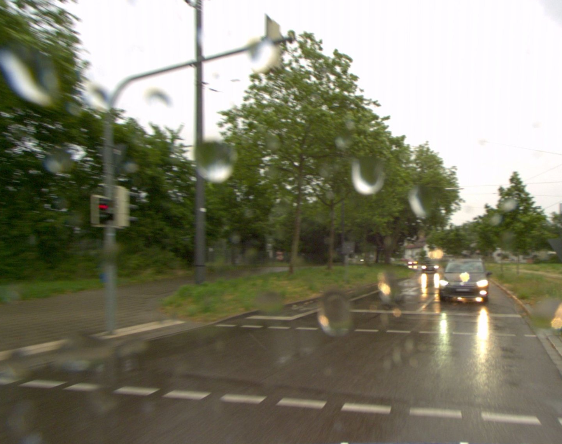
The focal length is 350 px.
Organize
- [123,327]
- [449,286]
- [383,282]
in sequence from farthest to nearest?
[383,282] > [449,286] > [123,327]

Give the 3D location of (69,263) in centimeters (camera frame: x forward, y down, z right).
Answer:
(1904, 211, -982)

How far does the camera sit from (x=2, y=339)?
26.9 ft

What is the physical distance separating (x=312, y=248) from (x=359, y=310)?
32791 mm

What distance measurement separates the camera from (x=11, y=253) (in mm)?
17142

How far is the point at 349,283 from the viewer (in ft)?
65.7

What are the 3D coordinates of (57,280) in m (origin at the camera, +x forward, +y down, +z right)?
(17.26, 2.65, -9.42)

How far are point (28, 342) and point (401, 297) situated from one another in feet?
42.7

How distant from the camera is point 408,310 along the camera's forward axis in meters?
11.3

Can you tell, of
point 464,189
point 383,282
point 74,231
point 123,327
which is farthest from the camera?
point 464,189

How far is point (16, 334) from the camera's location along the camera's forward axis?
8624mm

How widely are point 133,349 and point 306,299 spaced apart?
7.74 m

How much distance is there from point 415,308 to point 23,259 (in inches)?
641

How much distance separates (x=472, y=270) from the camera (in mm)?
14795

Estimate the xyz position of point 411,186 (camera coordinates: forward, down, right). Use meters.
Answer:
(39.77, -4.19, 15.29)

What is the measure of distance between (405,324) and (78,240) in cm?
1908

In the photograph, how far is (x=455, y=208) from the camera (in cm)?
4028

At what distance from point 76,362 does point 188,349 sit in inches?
69.6

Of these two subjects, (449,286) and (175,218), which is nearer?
(449,286)

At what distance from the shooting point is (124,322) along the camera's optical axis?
9711mm

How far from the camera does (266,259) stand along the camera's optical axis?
3480 centimetres

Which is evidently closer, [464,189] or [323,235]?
[464,189]

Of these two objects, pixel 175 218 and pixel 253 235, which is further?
pixel 253 235
